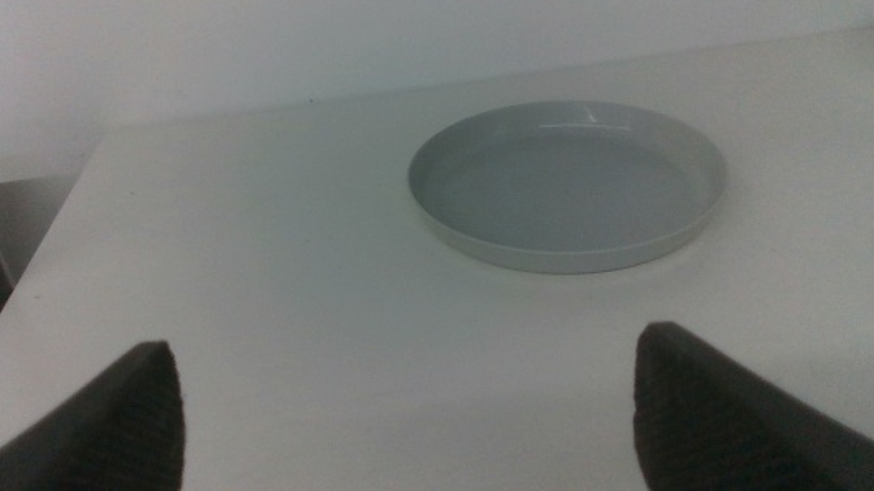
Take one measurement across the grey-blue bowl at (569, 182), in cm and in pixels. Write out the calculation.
Real span ≈ 18.6 cm
Opposite edges: (409, 187), (723, 187)
Apparent span = 723 - 409 = 314 px
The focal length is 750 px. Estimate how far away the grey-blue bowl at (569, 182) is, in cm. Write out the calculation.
Distance from the camera = focal length * real span / apparent span = 750 * 18.6 / 314 = 44.4 cm
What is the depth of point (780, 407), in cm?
8.9
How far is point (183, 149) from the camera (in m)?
0.60
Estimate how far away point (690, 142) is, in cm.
48.3
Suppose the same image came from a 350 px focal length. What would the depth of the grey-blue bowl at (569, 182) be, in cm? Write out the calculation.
Distance from the camera = focal length * real span / apparent span = 350 * 18.6 / 314 = 20.7 cm
